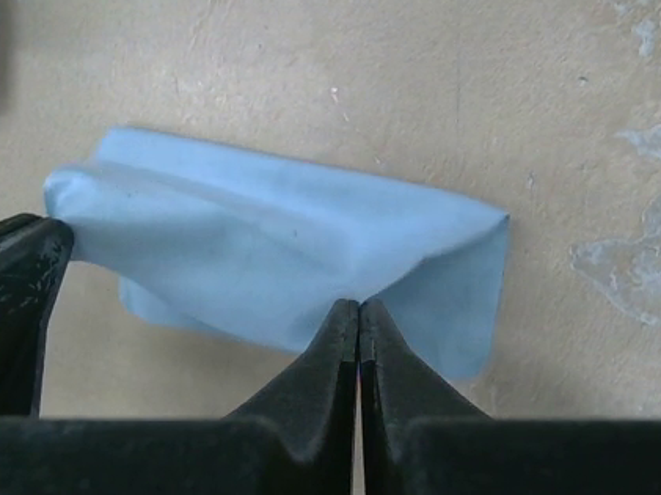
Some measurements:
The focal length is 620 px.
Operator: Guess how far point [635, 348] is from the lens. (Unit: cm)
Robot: That's 18.2 cm.
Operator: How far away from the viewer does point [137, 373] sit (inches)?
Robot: It's roughly 9.4 in from the lens.
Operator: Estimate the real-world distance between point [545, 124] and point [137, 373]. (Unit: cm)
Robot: Best guess: 17.1 cm.
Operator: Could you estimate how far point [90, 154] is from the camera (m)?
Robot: Looks like 0.226 m.
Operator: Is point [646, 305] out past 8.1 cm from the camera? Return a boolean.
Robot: True
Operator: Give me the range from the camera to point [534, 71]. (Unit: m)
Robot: Depth: 0.177 m.
